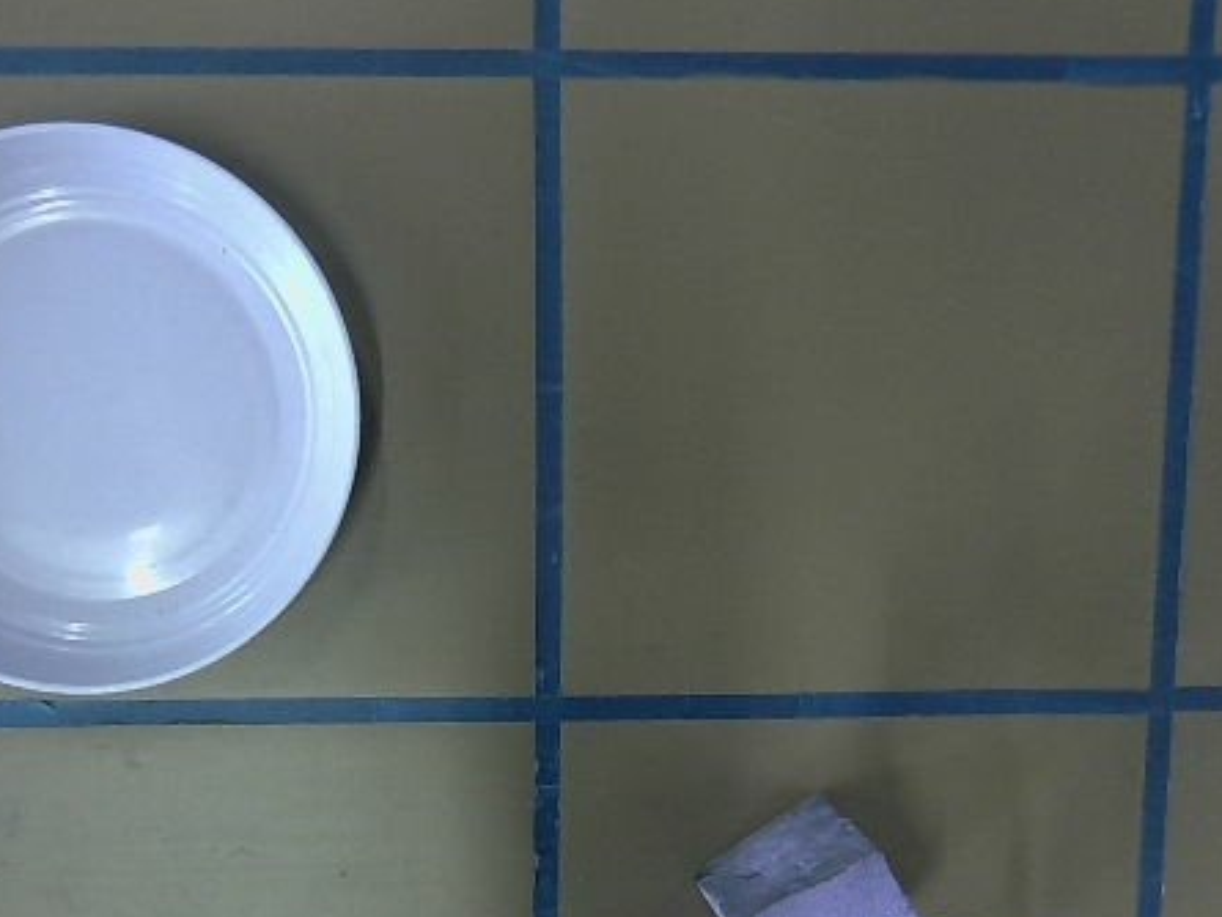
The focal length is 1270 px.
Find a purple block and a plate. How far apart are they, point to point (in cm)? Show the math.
Purple block: at (803, 890), depth ≈ 43.6 cm
Plate: at (75, 396), depth ≈ 46.7 cm
Difference across the image ≈ 31.3 cm
Depth difference = 46.7 − 43.6 = 3.1 cm
Distance = √(difference across the image² + depth difference²) = √(31.3² + 3.1²) = 31.5 cm
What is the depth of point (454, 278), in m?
0.470
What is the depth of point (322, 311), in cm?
45.0
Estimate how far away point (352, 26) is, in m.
0.460
